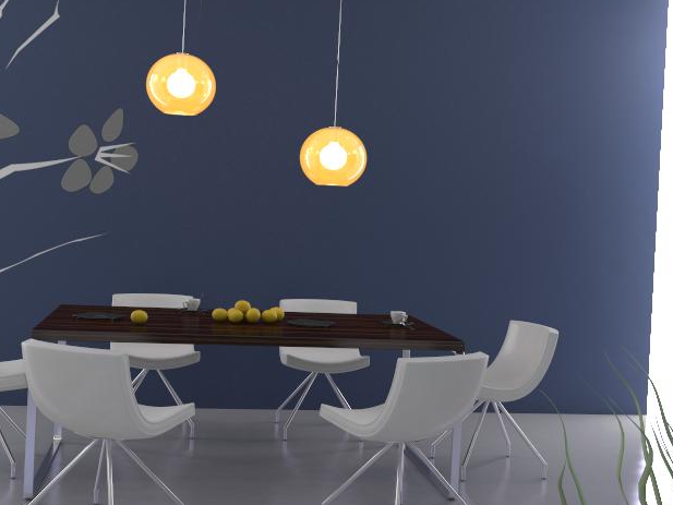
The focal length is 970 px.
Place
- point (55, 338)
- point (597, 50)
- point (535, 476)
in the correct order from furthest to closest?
point (597, 50) → point (535, 476) → point (55, 338)

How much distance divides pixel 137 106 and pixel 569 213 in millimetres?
3146

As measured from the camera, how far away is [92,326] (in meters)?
4.62

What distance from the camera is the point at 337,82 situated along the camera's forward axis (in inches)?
263

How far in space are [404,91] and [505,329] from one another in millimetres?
1854

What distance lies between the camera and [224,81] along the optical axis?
6544 mm

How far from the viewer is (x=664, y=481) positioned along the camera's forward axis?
5.33 m

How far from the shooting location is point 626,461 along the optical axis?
573cm

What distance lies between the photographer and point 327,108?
6.67 m

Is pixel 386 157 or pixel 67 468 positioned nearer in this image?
pixel 67 468

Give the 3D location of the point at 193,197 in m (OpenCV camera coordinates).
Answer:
(-0.97, -0.37, 6.55)

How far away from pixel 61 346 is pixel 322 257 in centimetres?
306

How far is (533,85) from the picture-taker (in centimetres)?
690

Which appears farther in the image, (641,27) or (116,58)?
(641,27)

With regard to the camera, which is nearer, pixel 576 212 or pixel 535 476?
pixel 535 476

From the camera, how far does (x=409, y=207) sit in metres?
6.80

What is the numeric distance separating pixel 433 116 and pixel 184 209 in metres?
1.86

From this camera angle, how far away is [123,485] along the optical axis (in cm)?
476

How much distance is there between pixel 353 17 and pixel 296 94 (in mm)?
671

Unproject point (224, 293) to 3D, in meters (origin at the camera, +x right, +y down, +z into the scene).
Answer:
(-0.77, 0.28, 6.62)

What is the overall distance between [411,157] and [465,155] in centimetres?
39

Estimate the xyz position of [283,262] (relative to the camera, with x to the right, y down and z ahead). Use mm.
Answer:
(-368, 66, 6674)

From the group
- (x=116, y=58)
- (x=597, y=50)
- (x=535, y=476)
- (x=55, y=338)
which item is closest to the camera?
(x=55, y=338)
